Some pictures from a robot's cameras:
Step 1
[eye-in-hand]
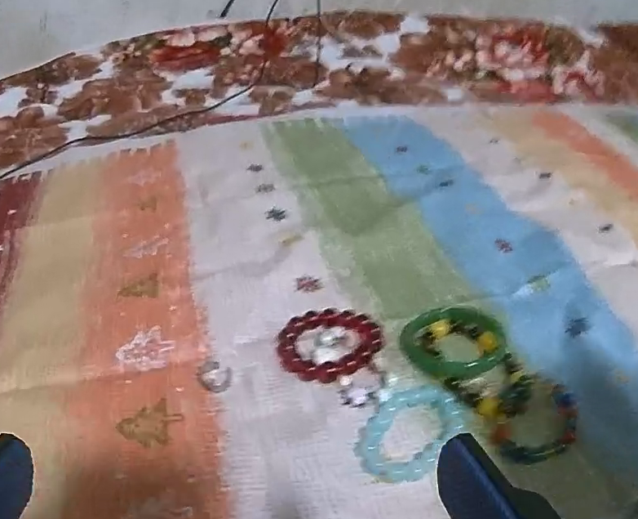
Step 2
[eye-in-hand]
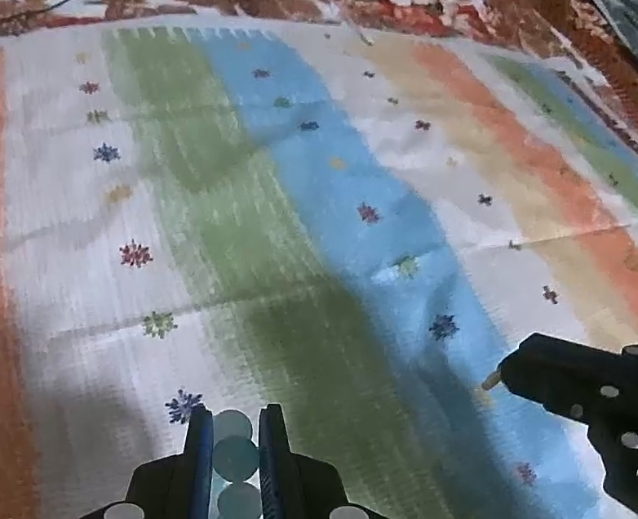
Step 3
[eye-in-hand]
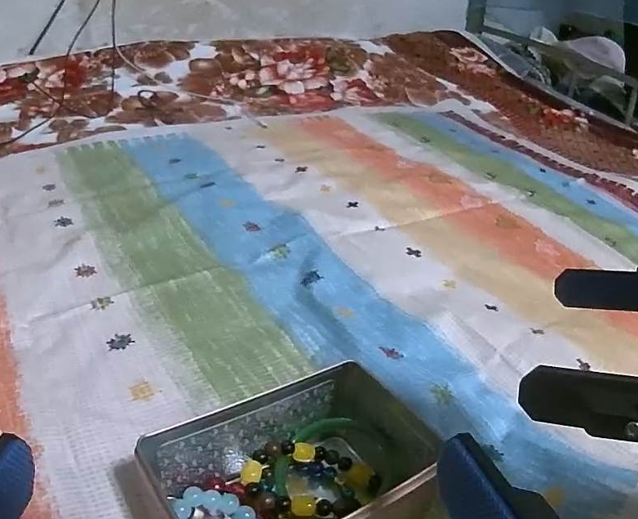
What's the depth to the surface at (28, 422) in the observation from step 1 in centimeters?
27.8 centimeters
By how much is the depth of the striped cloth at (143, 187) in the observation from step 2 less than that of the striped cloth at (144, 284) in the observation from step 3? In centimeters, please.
8.2 centimeters
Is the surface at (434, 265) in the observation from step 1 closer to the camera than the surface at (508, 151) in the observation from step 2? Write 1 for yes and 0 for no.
1
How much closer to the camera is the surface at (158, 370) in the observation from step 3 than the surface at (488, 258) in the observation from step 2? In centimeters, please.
6.8 centimeters
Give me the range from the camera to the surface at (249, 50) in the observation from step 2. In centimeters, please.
56.7 centimeters
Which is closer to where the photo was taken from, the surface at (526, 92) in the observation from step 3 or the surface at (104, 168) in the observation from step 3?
The surface at (104, 168) in the observation from step 3
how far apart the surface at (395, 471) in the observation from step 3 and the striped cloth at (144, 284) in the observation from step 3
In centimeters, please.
29.0 centimeters
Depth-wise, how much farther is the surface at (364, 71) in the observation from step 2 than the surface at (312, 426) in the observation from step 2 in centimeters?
32.9 centimeters
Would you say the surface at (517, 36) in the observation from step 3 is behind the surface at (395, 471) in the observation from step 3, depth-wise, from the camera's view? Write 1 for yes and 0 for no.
1
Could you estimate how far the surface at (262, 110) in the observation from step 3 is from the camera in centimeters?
98.1 centimeters
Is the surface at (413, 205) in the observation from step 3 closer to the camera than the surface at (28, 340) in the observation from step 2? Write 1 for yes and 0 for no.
0
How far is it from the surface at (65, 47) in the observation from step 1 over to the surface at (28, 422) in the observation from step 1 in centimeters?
95.9 centimeters
